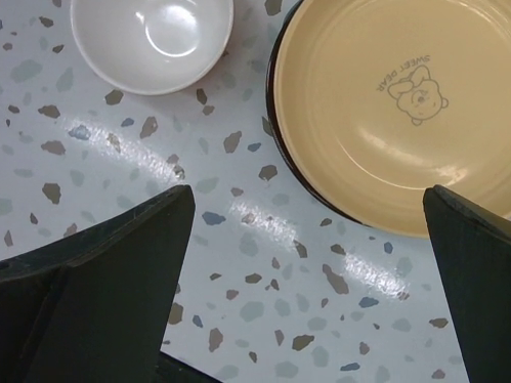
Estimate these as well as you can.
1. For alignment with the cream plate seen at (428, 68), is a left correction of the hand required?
No.
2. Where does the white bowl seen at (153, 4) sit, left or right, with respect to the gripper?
Left.
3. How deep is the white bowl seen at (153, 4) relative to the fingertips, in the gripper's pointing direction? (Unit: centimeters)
22.3 centimeters.
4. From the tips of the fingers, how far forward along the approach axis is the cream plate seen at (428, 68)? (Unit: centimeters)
14.5 centimeters.
